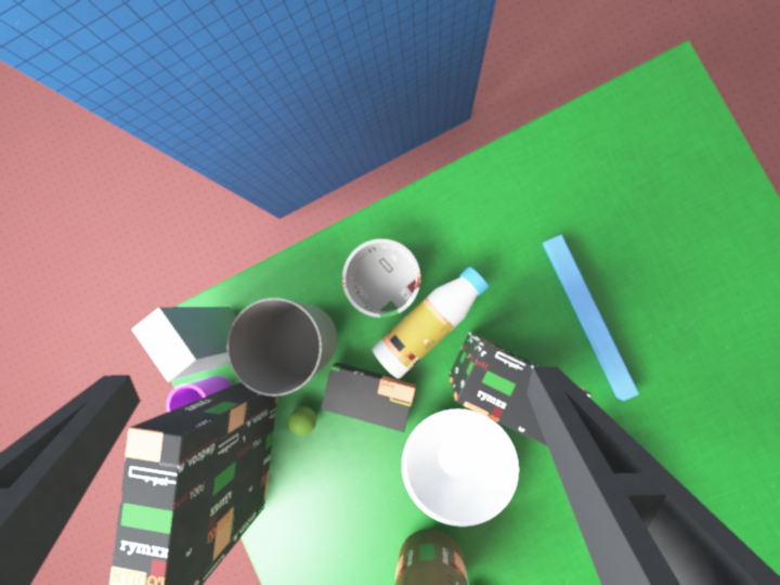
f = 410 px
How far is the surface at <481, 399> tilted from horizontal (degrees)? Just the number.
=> 0
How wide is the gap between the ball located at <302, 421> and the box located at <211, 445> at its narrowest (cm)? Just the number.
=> 2
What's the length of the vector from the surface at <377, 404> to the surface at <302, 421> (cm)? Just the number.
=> 8
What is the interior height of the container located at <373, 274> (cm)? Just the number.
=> 4
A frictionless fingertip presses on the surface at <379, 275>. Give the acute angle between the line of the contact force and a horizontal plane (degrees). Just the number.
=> 90
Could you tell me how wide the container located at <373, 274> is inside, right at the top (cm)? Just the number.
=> 8
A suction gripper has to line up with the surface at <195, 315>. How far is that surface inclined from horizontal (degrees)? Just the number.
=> 90
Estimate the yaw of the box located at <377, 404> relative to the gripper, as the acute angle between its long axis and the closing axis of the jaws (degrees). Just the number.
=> 15
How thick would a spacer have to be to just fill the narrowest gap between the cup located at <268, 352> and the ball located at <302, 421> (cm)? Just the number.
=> 3
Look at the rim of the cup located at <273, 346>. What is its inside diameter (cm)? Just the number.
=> 9
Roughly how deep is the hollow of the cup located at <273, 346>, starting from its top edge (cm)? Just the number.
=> 9
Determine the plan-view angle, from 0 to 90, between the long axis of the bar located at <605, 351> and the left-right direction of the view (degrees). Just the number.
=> 66
